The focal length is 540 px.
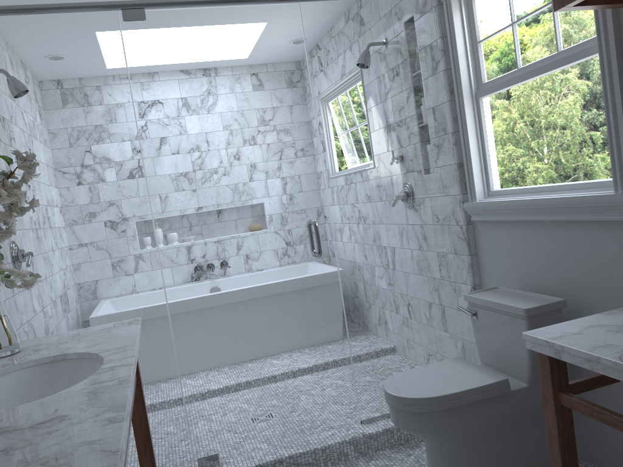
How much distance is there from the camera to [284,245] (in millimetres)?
6642

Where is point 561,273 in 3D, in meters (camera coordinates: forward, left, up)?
(2.25, -1.04, -0.17)

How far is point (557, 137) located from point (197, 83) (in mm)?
9449

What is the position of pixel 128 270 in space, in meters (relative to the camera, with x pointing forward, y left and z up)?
(6.27, 2.13, -0.44)

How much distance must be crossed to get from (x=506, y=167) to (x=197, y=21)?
9608mm

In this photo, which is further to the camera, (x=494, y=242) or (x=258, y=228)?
(x=258, y=228)

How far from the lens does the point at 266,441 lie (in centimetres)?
421

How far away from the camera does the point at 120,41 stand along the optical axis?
7.14 m

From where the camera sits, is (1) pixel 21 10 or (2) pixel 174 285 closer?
(1) pixel 21 10

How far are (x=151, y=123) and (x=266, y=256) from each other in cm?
233

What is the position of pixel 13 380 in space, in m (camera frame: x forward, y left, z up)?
(1.75, 0.97, -0.48)

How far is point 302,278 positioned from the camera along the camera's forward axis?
19.0 ft

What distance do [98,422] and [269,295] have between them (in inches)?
178

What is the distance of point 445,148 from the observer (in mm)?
5809

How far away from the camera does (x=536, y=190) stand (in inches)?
93.4

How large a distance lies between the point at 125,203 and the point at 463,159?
4843 millimetres

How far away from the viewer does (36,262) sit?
5.28 meters

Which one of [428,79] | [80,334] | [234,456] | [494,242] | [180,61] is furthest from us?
[180,61]

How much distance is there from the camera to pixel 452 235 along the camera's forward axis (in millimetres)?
5460

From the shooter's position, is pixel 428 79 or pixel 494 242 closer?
pixel 494 242

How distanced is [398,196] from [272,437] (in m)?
2.78

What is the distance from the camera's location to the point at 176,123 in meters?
6.99

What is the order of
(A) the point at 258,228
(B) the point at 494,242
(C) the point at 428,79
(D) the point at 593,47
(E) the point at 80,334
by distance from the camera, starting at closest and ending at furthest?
(D) the point at 593,47 < (E) the point at 80,334 < (B) the point at 494,242 < (C) the point at 428,79 < (A) the point at 258,228
